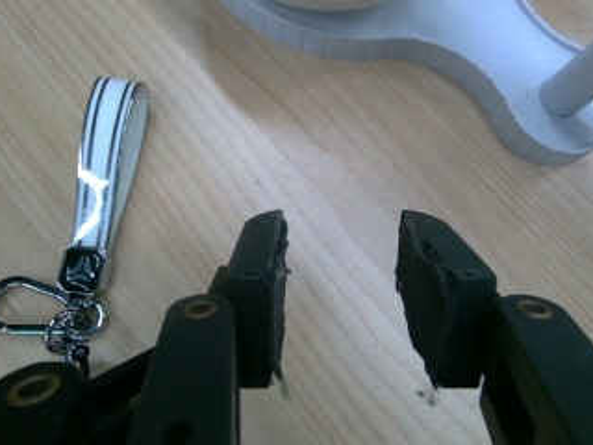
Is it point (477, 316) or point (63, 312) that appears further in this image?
point (63, 312)

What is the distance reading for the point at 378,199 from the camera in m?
0.180

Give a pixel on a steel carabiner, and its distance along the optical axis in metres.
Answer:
(15, 301), 0.163 metres

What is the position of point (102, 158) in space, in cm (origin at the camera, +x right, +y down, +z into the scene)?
(-7.6, -2.5, 16.0)

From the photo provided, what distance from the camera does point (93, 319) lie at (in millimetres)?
161

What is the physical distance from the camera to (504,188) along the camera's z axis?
0.607ft

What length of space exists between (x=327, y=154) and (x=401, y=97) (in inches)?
1.87

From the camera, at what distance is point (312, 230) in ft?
0.576

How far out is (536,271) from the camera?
17.7 cm

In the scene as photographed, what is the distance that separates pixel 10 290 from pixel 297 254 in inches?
4.57

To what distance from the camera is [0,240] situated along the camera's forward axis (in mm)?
168

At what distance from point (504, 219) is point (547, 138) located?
41 mm

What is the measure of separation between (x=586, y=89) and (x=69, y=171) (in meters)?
0.222

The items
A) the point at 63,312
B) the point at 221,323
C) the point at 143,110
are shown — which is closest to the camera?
the point at 221,323

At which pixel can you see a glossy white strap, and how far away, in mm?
[108, 158], 160 mm

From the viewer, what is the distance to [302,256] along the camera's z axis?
17.3 cm

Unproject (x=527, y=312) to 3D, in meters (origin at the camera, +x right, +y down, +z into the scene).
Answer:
(0.039, 0.015, 0.066)

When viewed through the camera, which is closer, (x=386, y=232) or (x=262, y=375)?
(x=262, y=375)

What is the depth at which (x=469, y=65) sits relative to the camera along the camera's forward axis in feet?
0.605
